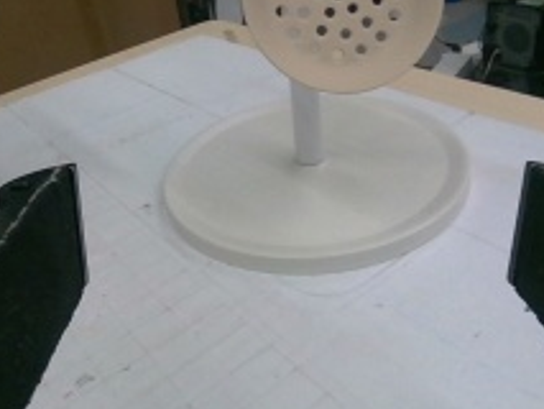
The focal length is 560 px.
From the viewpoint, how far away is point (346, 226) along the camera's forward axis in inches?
12.75

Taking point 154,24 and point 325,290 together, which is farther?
point 154,24

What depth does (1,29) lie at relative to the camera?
172.7 centimetres

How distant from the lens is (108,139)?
0.48 meters

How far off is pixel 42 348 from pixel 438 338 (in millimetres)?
218

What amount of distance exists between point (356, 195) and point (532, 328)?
0.408ft

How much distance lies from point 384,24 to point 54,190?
23.1cm

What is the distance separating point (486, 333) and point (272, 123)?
0.24m

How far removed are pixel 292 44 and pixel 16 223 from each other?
8.91 inches

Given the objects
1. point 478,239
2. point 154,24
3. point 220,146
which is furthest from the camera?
point 154,24

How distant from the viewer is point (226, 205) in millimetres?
356

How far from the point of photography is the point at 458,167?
0.36 meters

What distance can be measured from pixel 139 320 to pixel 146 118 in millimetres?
257

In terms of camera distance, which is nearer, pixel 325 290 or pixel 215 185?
pixel 325 290

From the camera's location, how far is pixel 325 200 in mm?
347

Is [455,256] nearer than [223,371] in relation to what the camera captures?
No

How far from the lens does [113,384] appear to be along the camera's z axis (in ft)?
0.86

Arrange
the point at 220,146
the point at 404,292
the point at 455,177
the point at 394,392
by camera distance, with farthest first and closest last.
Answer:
the point at 220,146 → the point at 455,177 → the point at 404,292 → the point at 394,392

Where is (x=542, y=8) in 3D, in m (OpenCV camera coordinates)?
(0.711, -0.517, 1.472)

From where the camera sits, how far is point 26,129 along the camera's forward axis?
52.1 centimetres

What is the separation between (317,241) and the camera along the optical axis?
315 millimetres

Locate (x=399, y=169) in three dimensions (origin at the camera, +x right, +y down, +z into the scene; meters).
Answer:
(0.082, -0.023, 0.365)

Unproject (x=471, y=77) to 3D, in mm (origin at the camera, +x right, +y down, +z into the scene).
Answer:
(615, -395, 1740)
